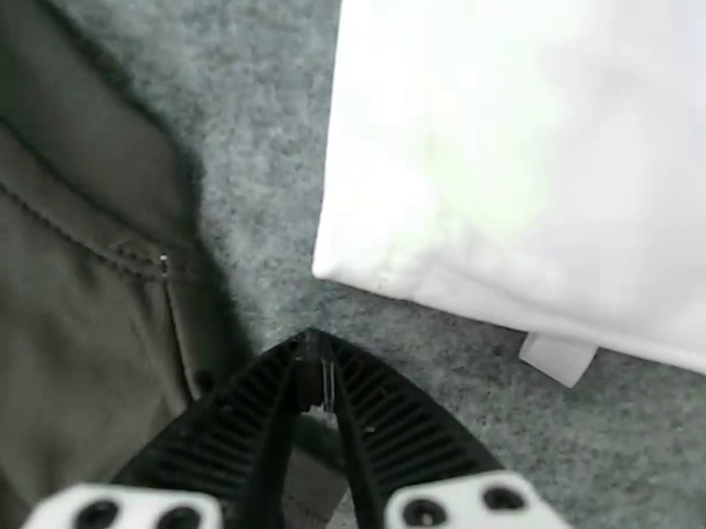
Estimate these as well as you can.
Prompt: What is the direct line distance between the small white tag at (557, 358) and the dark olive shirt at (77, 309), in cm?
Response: 10 centimetres

